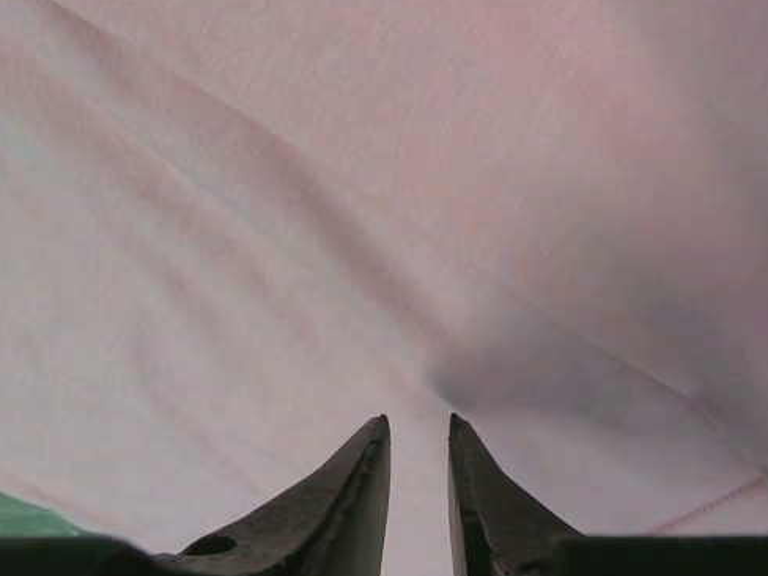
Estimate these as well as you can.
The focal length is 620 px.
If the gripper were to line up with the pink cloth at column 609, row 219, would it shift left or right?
Right.
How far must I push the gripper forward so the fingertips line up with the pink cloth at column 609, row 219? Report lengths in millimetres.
18 millimetres.
